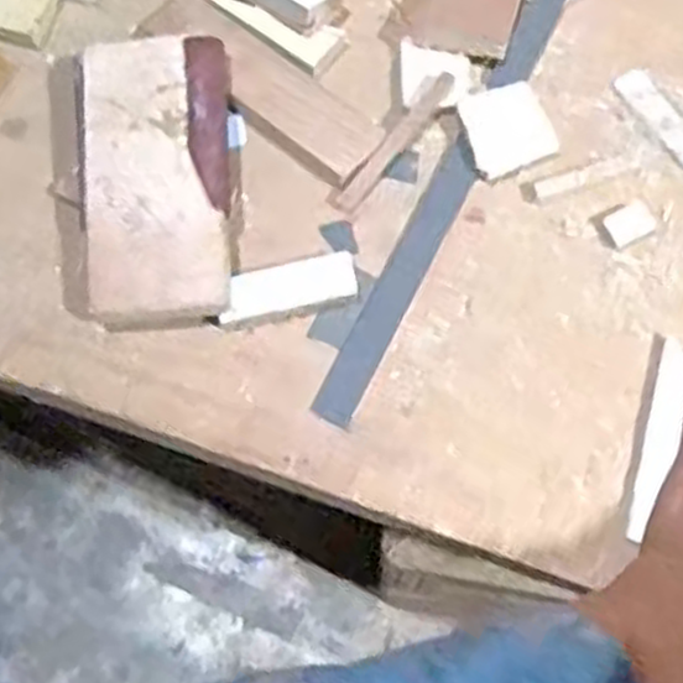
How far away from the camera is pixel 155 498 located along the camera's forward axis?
4.180 ft

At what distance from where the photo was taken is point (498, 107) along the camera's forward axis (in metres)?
0.520

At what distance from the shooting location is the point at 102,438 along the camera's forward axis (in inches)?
51.20

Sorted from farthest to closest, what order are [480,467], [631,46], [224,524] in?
1. [224,524]
2. [631,46]
3. [480,467]

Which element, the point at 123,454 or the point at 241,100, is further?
the point at 123,454

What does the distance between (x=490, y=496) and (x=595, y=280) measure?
0.408 ft

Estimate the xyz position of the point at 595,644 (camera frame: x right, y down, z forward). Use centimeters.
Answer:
(9.3, 11.0, 36.6)

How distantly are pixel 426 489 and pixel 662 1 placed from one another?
31.2 centimetres

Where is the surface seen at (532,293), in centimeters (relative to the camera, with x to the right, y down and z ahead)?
(9.8, -2.5, 50.2)

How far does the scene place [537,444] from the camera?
482mm

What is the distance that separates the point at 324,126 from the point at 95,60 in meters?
0.128

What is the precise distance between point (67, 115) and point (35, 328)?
118mm

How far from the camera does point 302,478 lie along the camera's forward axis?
0.479m

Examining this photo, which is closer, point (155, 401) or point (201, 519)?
point (155, 401)

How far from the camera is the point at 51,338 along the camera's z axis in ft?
1.643

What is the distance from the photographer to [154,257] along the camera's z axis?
0.487 m

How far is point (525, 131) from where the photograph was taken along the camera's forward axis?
51.8 centimetres

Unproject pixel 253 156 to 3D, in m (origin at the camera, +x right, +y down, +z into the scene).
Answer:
(-0.054, -0.114, 0.587)

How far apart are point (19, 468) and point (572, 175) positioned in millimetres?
998

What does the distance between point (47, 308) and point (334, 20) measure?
0.227 meters

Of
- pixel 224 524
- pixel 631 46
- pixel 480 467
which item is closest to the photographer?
pixel 480 467

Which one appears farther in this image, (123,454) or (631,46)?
(123,454)

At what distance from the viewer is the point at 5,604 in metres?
1.264
